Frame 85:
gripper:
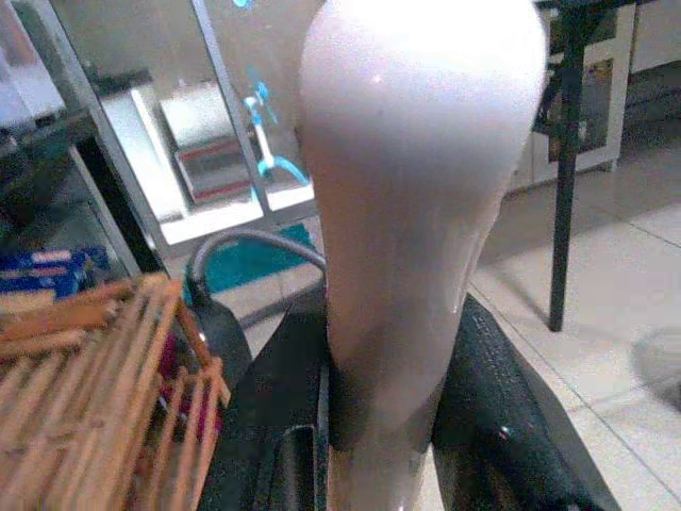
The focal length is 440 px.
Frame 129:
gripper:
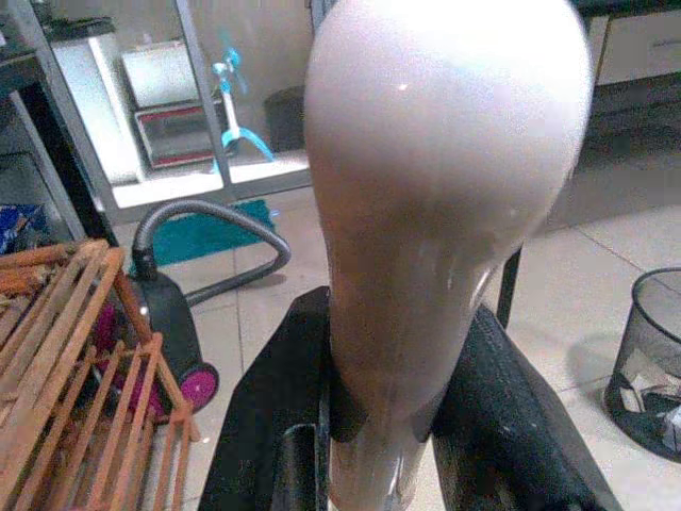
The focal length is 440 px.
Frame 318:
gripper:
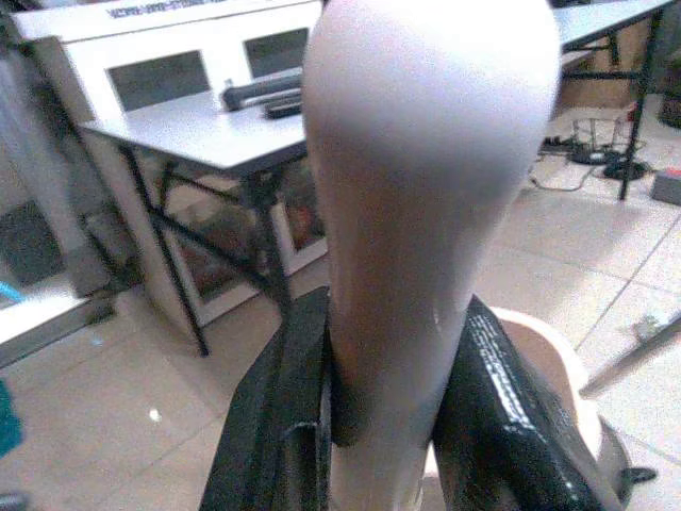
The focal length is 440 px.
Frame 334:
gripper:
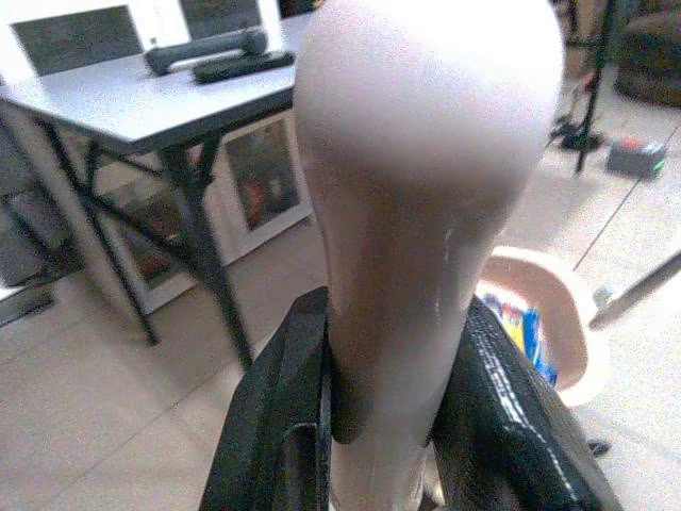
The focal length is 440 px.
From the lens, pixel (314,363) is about 6.7 cm away.
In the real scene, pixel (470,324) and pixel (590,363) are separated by 52.9 cm, point to point.
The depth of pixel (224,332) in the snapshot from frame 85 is 84.6 cm.
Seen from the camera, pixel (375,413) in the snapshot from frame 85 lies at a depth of 6.9 cm.
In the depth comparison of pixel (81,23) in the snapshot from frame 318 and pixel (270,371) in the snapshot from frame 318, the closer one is pixel (270,371) in the snapshot from frame 318.
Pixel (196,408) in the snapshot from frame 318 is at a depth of 100.3 cm.
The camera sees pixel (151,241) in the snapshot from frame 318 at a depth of 106.7 cm.
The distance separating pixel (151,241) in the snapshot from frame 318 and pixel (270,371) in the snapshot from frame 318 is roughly 110.2 cm.
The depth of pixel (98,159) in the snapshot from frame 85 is 122.0 cm.
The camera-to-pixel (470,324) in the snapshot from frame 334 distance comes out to 6.9 cm.
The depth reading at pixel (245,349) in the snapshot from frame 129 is 99.4 cm.
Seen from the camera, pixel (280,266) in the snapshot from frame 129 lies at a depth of 114.0 cm.
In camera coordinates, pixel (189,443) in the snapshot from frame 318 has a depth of 93.3 cm.
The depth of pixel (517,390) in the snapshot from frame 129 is 6.1 cm.
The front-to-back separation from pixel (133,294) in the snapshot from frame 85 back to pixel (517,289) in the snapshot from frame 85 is 45.1 cm.
